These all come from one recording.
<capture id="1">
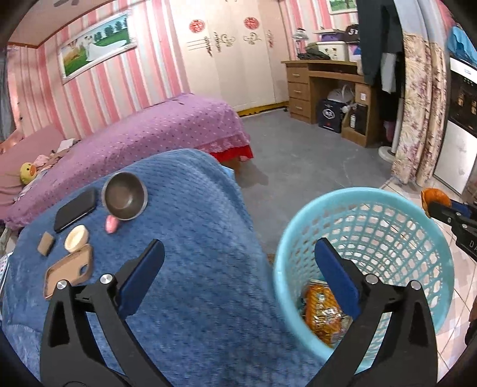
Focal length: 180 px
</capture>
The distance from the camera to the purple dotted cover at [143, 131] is 88.1 cm.
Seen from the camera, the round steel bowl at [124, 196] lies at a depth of 28.7 cm.
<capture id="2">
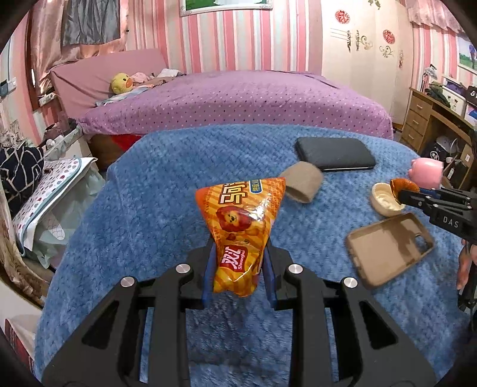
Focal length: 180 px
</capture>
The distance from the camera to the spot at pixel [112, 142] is 98.8 cm.
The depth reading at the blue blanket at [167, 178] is 26.2 cm.
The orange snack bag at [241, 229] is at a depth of 9.8 cm.
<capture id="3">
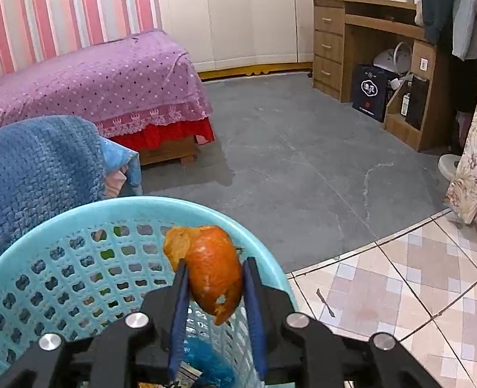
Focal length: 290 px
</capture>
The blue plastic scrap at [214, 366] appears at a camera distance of 30.7 cm.
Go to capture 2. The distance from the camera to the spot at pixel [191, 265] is 7.9 cm.
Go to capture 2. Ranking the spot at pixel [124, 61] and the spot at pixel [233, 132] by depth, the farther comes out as the spot at pixel [124, 61].
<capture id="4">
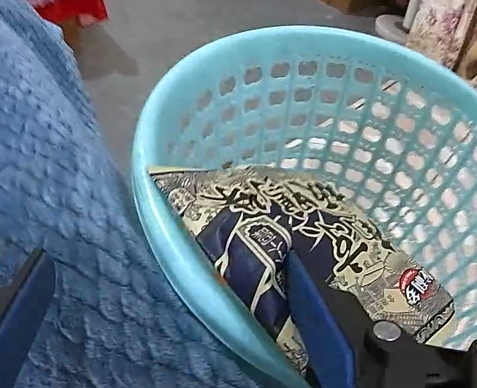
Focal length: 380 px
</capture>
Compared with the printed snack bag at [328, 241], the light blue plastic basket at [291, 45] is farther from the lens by 12.1 cm.
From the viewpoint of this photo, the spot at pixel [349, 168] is 34.1 cm away.
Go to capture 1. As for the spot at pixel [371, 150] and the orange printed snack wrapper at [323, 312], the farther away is the spot at pixel [371, 150].
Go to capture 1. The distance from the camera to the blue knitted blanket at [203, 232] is 22.6 cm.
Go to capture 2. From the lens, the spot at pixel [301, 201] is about 22.4 cm away.
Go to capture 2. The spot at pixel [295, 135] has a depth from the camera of 33.4 cm.
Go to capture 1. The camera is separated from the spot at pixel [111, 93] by 199.0 cm.
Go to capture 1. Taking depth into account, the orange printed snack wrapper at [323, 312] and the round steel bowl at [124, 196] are 41.4 cm apart.
